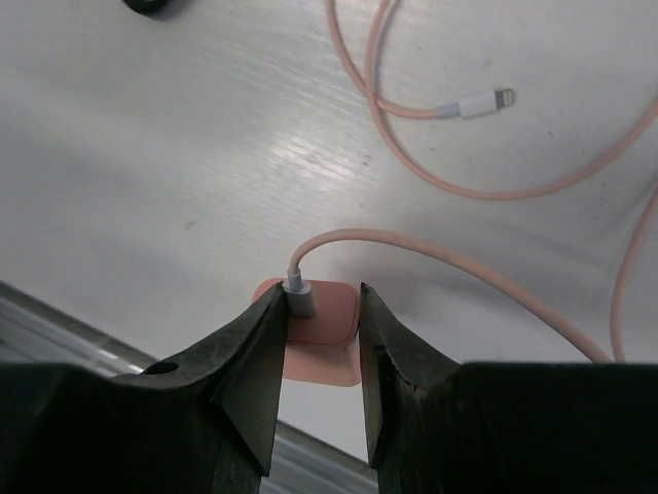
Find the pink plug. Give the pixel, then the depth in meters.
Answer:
(331, 322), 0.155 meters

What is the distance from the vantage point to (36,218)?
0.255 metres

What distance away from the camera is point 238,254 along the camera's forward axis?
0.736ft

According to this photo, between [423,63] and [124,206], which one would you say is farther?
[124,206]

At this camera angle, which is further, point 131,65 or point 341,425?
point 341,425

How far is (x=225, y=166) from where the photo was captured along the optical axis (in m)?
0.206

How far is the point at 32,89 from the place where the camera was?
0.723ft

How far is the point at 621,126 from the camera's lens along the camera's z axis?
0.155 meters

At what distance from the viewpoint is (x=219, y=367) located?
0.245 ft

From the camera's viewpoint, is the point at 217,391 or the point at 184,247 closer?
the point at 217,391

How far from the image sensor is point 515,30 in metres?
0.153

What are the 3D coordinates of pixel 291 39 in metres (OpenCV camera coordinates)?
(-0.020, -0.090, 0.176)

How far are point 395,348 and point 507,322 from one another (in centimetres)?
13.1

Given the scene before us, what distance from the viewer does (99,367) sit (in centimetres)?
28.6

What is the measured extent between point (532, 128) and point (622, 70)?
0.035 metres

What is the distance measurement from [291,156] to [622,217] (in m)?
0.147

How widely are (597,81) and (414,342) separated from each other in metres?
0.131

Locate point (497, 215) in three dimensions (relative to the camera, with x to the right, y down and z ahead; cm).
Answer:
(7.1, -1.3, 18.0)
